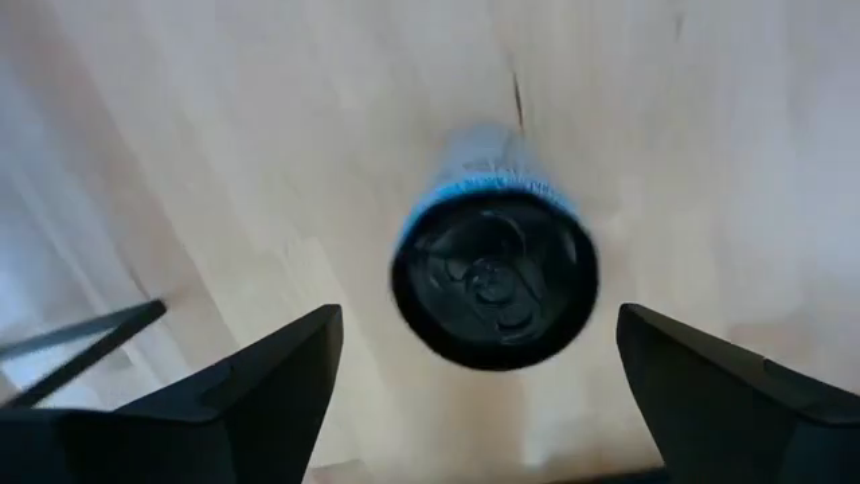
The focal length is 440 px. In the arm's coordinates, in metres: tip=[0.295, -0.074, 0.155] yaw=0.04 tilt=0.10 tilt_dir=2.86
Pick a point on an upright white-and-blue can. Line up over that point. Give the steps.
Upright white-and-blue can: at (493, 278)
Spot straight below the gripper: (474, 318)
Error right in the picture: about 0.004 m
Error up in the picture: about 0.011 m
Picture right, in the arm's axes = (cos(yaw), sin(yaw)) = (cos(0.04), sin(0.04)) = (0.999, 0.040)
Picture up, in the arm's axes = (-sin(yaw), cos(yaw)) = (-0.040, 0.999)
Move = error right * picture right + error up * picture up = 0.004 * (0.999, 0.040) + 0.011 * (-0.040, 0.999) = (0.004, 0.011) m
Goal = tip + move = (0.295, -0.074) + (0.004, 0.011) = (0.299, -0.063) m
Distance to move = sqrt(0.004^2 + 0.011^2) = 0.012 m
Lined up before moving (within 0.02 m)? 0.012 < 0.02, so yes
